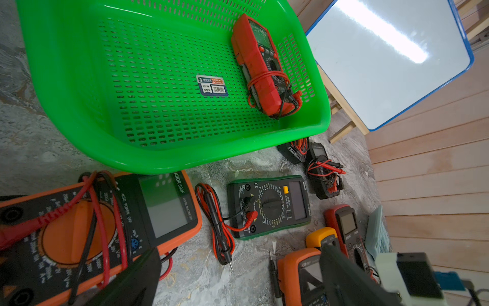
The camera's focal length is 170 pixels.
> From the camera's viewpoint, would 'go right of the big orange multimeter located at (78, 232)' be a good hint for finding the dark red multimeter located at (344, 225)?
yes
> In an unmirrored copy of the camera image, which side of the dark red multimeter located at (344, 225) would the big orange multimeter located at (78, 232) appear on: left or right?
left
